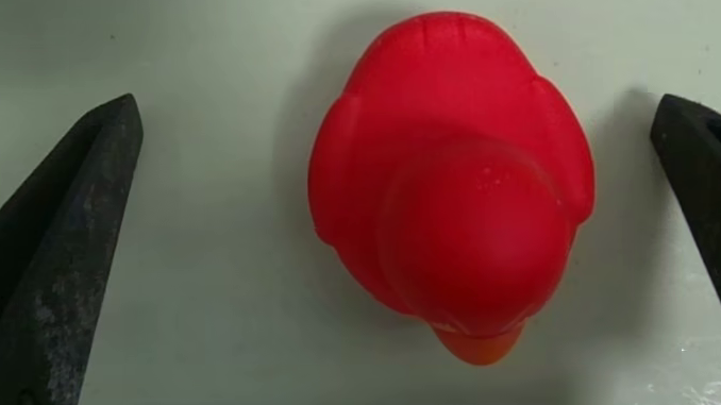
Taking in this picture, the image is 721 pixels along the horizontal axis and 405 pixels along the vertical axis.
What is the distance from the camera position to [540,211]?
89 millimetres

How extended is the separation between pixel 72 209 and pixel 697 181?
9.2cm

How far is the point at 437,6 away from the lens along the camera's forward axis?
128 millimetres

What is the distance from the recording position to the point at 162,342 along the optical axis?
0.423 ft

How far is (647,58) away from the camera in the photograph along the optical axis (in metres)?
0.128

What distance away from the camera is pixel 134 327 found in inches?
5.08

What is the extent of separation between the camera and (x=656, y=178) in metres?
0.128

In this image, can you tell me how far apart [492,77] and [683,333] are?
0.062 meters

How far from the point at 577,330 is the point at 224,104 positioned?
0.254 ft

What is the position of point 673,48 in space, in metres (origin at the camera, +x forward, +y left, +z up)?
(0.128, -0.059, 0.029)

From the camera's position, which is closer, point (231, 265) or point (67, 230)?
point (67, 230)

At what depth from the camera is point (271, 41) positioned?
12.9cm

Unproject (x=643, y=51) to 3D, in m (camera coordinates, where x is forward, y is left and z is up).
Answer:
(0.128, -0.053, 0.029)

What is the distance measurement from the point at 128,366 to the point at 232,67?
5.9cm

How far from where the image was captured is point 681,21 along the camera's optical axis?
128mm

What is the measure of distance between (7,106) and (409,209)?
0.085 metres

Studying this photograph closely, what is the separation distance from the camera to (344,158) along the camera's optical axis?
0.106 meters

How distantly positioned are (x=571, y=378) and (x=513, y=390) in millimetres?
11

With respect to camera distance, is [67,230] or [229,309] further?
[229,309]

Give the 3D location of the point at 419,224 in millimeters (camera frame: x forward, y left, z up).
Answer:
(91, -8, -3)

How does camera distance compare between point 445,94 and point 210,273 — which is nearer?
point 445,94
